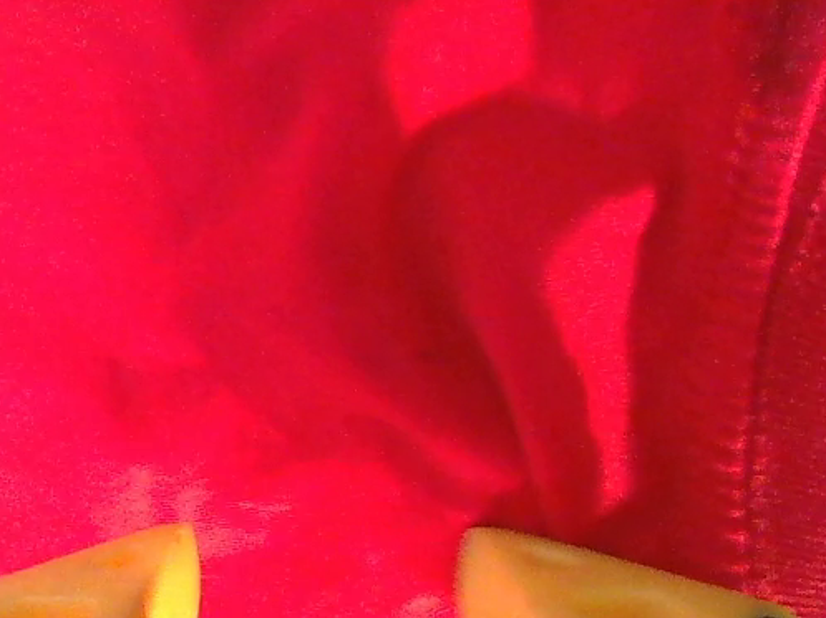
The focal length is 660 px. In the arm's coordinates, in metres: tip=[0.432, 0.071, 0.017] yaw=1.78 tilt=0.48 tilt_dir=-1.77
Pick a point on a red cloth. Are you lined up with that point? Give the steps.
Red cloth: pixel (335, 237)
Going straight down, the gripper lands at: (351, 546)
Error right in the image ≈ -0.003 m
Error up in the image ≈ 0.046 m
Image right, in the arm's axes = (cos(yaw), sin(yaw)) = (cos(1.78), sin(1.78)) = (-0.208, 0.978)
Image up, in the arm's axes = (-sin(yaw), cos(yaw)) = (-0.978, -0.208)
Move = error right × image right + error up × image up = -0.003 × (-0.208, 0.978) + 0.046 × (-0.978, -0.208) = (-0.044, -0.013) m
New position = tip + move = (0.432, 0.071) + (-0.044, -0.013) = (0.388, 0.058) m
Distance to move = √((-0.044)² + (-0.013)²) = 0.046 m
Lined up (within 0.02 m)? 0.046 ≥ 0.02, so no
